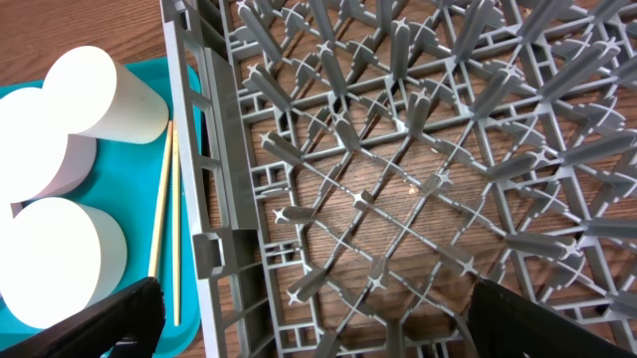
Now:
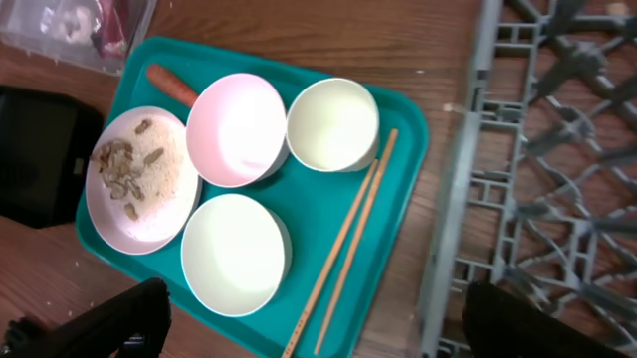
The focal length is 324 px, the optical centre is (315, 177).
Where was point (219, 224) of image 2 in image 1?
[34, 237]
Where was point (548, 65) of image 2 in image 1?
out of view
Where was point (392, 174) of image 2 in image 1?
hidden
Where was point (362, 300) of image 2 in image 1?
hidden
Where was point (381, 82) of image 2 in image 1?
[157, 57]
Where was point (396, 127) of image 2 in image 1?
hidden
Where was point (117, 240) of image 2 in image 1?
out of view
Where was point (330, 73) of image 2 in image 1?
hidden
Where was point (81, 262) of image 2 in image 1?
out of view
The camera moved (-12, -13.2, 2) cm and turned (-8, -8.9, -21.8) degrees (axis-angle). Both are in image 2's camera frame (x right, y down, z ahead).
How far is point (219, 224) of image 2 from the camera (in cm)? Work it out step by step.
Same point in image 1: (34, 237)
Lens distortion: small
With the camera's turn undone = (34, 237) rotated by (8, 8.9, 21.8) degrees = (116, 100)
Shift in y = 100 - 224 = -124 px
Pixels from centre = 100 - 177 = -77 px
Depth = (focal length * move down - pixels from centre * move ahead) / shift = (324 * (-13.2) - (-77) * 2) / (-124) = (-4276.8 - (-154)) / (-124) = -4122.8 / (-124) = 33.2 cm
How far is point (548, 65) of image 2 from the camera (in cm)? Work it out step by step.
Same point in image 1: out of view, so can't triangulate
Depth ≈ 28.1 cm
